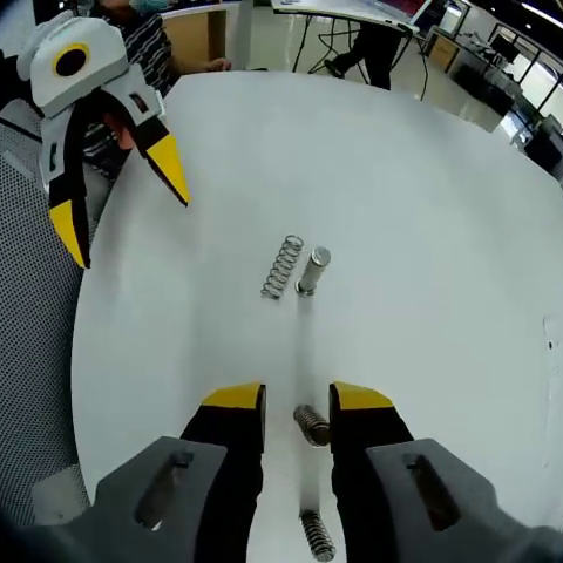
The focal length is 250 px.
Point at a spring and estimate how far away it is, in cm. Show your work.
Location: (285, 260)
Endpoints: (269, 296), (296, 237)
Apparent span = √((296 − 269)² + (296 − 237)²) = 65 px
Physical span ≈ 5.5 cm
Distance = focal length × physical span ÷ apparent span = 250 × 5.5 ÷ 65 = 21.2 cm
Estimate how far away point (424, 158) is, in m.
0.281
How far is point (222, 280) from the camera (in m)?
0.192
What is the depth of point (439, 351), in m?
0.188
